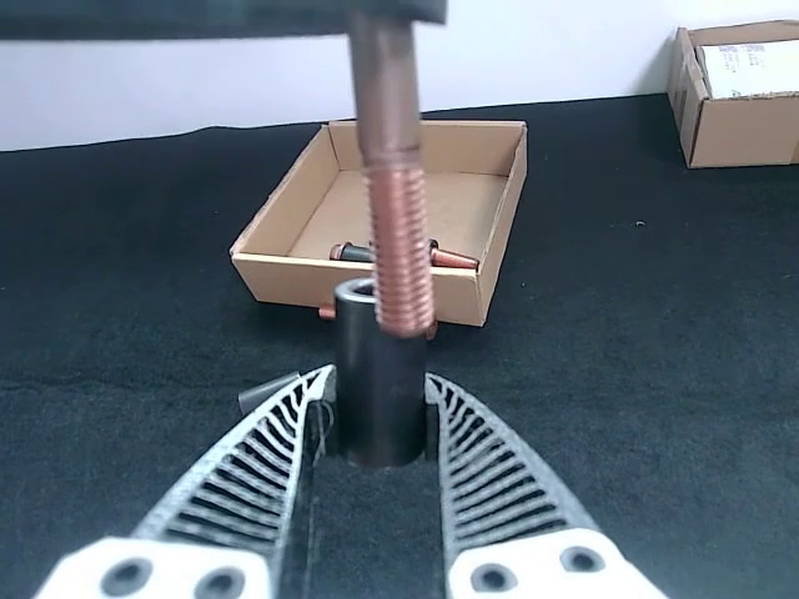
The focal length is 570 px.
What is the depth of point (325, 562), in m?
0.245
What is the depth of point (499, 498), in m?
0.091
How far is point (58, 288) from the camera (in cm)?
44.0
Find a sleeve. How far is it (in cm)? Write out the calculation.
Position in the image: (378, 404)
Edge pixels: (336, 372), (424, 375)
Size in the image = √((424 - 336)² + (375 - 372)²) = 88 px
Real size ≈ 1.9 cm
Distance = focal length · real size / size in the image = 570 · 1.9 / 88 = 12.3 cm
